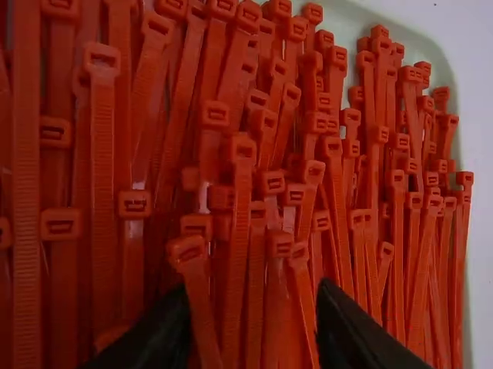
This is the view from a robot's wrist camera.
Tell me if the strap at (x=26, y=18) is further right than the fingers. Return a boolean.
False

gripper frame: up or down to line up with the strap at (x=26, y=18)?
Up.

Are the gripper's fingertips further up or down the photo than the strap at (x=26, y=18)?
Down.

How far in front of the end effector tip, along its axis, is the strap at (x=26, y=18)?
Roughly 2.1 cm.

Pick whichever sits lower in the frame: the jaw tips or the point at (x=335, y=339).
The point at (x=335, y=339).

